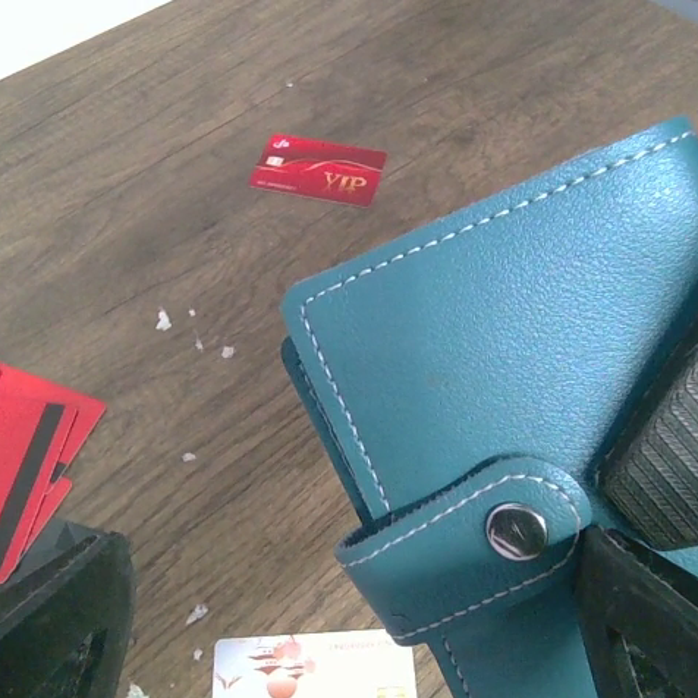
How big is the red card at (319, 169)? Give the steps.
True span ≈ 8.5 cm
Opposite edges: (259, 159), (378, 179)
Apparent span = √((378 − 259)² + (179 − 159)²) = 121 px
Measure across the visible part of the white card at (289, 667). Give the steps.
True span ≈ 8.5 cm
Opposite edges: (214, 667), (412, 667)
Apparent span = 412 − 214 = 198 px
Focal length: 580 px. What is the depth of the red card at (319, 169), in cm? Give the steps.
Depth = focal length × true span ÷ apparent span = 580 × 8.5 ÷ 121 = 40.7 cm
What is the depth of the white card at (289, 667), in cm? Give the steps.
Depth = focal length × true span ÷ apparent span = 580 × 8.5 ÷ 198 = 24.9 cm
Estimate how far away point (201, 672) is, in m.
0.244
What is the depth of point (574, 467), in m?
0.092
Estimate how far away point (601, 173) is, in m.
0.088
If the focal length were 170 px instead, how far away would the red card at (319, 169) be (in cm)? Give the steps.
Depth = focal length × true span ÷ apparent span = 170 × 8.5 ÷ 121 = 11.9 cm
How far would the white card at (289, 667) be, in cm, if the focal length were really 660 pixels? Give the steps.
Depth = focal length × true span ÷ apparent span = 660 × 8.5 ÷ 198 = 28.3 cm
